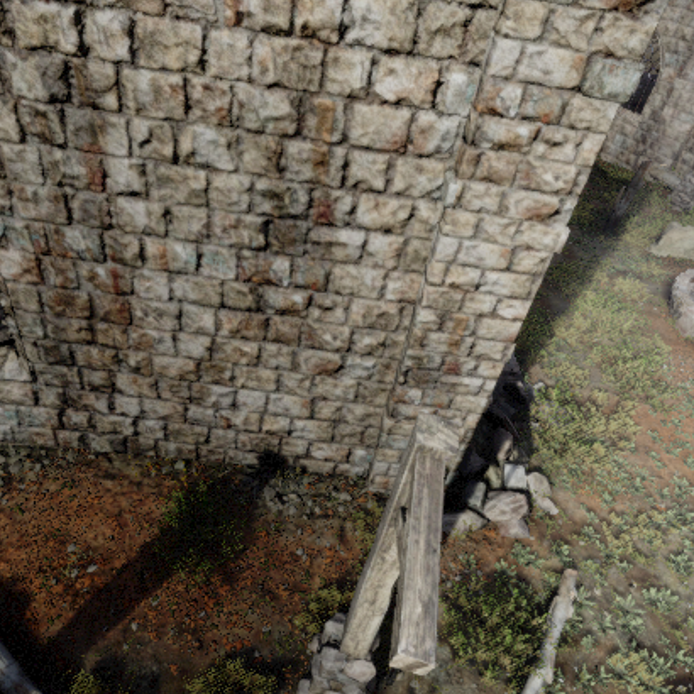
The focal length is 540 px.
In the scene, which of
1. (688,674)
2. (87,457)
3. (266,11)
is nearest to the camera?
(266,11)

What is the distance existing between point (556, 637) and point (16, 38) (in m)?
9.33

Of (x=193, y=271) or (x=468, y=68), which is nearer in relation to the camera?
(x=468, y=68)

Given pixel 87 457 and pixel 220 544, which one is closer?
pixel 220 544

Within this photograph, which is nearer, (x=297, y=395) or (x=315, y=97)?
(x=315, y=97)

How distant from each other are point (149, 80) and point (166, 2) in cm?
74

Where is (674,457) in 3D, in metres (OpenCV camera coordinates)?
(5.97, 1.99, 10.26)

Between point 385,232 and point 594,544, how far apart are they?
19.9ft

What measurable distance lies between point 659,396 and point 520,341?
2935 millimetres

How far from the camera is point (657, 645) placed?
779 centimetres

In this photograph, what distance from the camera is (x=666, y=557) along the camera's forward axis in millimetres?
8783

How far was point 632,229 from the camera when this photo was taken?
17.3 metres

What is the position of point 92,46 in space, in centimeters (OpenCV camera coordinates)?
(-243, -287, 490)

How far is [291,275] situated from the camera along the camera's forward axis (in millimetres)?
6600

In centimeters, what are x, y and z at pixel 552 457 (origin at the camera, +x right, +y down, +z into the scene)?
(364, 193, 991)

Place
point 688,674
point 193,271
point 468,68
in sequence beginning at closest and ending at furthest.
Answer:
point 468,68 → point 193,271 → point 688,674

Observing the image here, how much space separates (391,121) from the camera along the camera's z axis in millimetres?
5335

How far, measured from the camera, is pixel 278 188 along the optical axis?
584 cm

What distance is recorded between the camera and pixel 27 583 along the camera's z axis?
7299 mm

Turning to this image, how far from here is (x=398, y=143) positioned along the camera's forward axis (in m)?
5.49

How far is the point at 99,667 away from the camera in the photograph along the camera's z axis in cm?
672

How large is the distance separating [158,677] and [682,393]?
36.1 ft

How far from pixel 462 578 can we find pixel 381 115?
21.1ft
